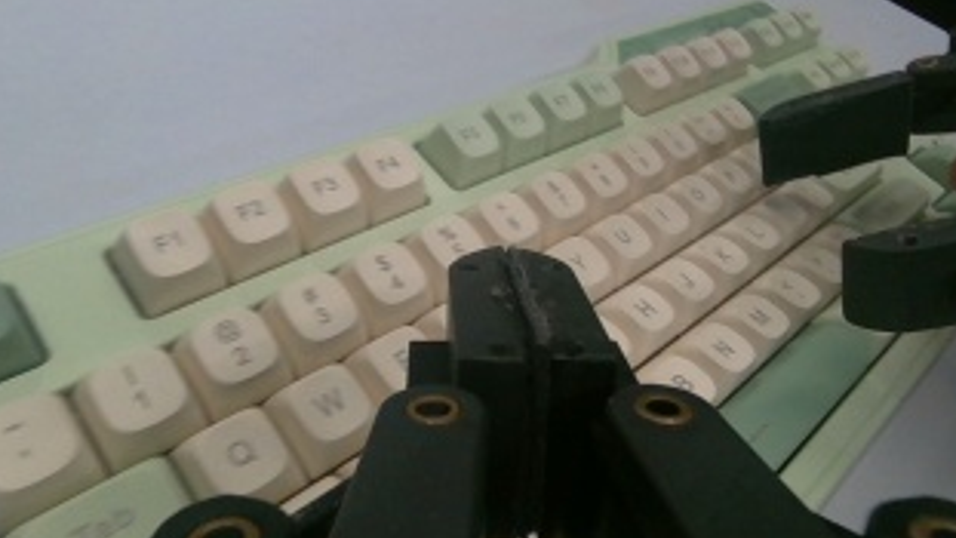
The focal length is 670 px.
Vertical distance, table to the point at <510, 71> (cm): 0.0
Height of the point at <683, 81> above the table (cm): 3.6
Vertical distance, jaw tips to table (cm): 6.2
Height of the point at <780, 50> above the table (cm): 3.4
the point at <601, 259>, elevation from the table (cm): 3.2
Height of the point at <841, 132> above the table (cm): 5.8
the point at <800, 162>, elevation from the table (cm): 4.7
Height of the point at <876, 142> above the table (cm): 5.8
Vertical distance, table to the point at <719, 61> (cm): 3.8
